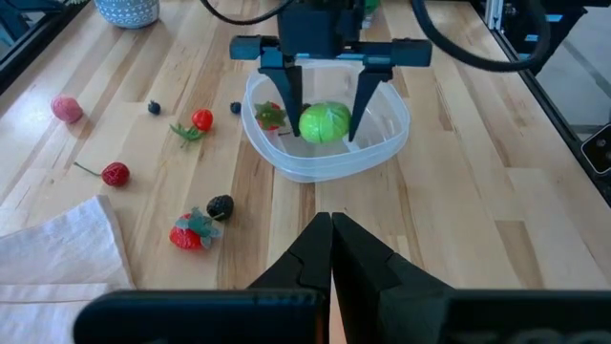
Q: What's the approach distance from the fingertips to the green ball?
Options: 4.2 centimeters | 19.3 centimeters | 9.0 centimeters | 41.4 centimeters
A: 19.3 centimeters
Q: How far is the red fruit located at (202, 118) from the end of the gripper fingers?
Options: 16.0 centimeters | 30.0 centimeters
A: 30.0 centimeters
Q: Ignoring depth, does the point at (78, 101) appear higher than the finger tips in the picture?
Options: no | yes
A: yes
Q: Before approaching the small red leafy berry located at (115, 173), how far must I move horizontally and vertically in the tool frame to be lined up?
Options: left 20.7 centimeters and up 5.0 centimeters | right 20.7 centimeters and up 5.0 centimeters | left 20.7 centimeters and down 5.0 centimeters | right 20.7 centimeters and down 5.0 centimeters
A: left 20.7 centimeters and down 5.0 centimeters
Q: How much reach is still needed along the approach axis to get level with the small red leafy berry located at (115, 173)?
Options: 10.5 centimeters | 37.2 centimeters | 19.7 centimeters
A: 19.7 centimeters
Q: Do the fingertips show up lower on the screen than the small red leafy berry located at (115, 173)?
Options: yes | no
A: yes
